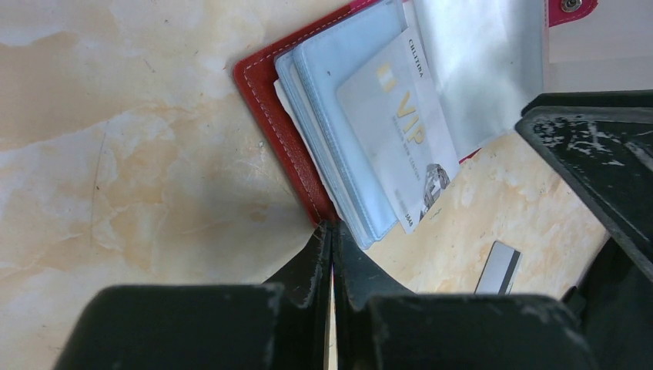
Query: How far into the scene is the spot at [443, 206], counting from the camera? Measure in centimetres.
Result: 20.5
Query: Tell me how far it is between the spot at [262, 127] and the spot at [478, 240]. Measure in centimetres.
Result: 18.3
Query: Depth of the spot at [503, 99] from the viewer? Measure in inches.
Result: 7.1
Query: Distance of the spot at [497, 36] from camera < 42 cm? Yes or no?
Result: yes
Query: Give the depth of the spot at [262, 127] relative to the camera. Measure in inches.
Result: 5.0
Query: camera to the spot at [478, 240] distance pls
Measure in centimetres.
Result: 23.8
